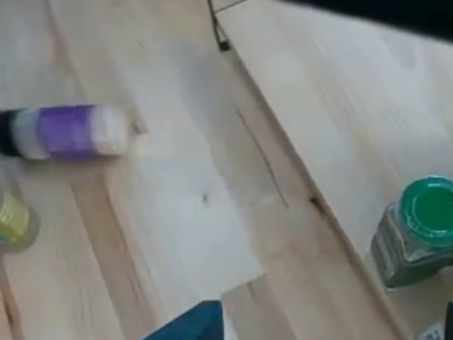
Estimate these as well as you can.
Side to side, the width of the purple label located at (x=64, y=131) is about 2 in.
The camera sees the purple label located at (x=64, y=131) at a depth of 17 in.
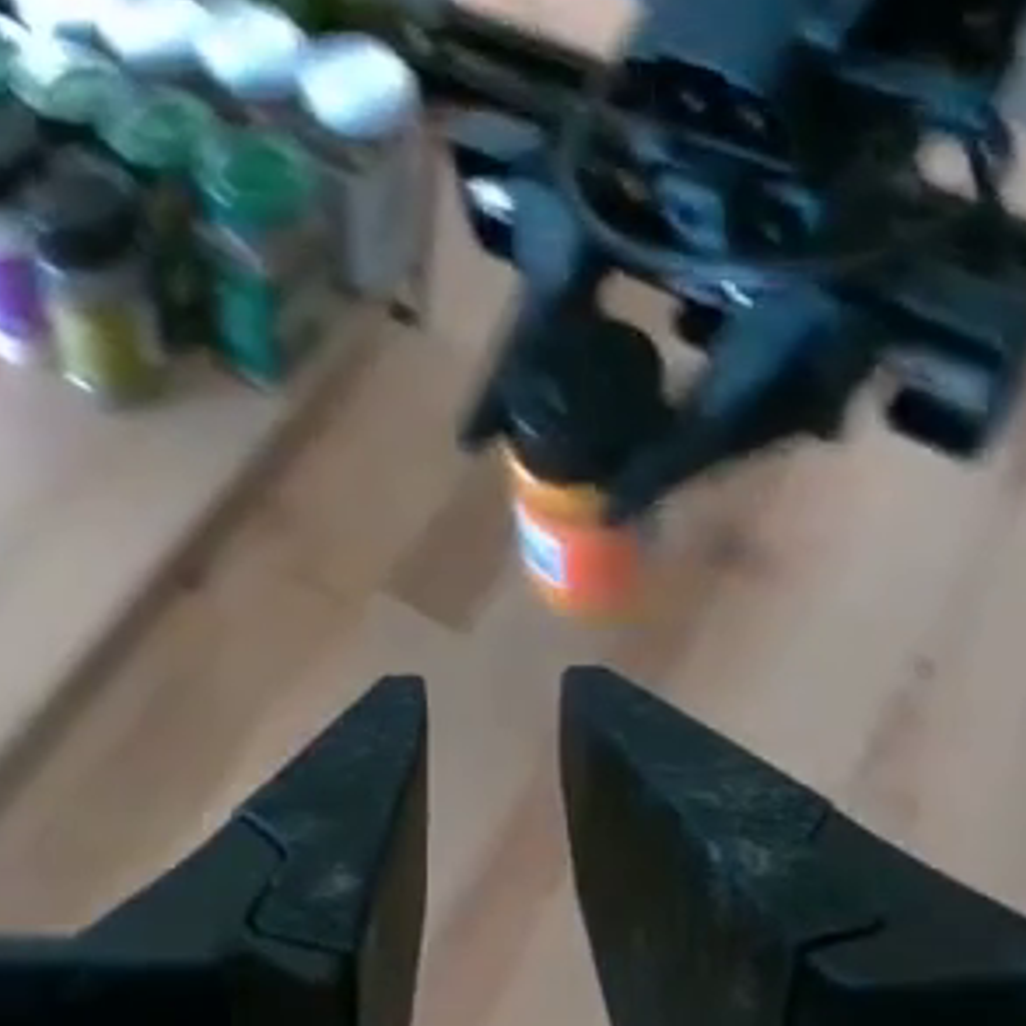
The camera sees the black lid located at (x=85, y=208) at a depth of 17 in.
